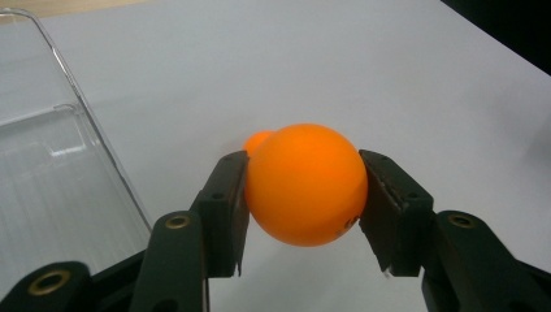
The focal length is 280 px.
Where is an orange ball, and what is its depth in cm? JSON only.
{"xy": [307, 176], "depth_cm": 6.8}
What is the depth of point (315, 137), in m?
0.07
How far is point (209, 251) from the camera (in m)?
0.07
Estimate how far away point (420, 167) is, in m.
0.27
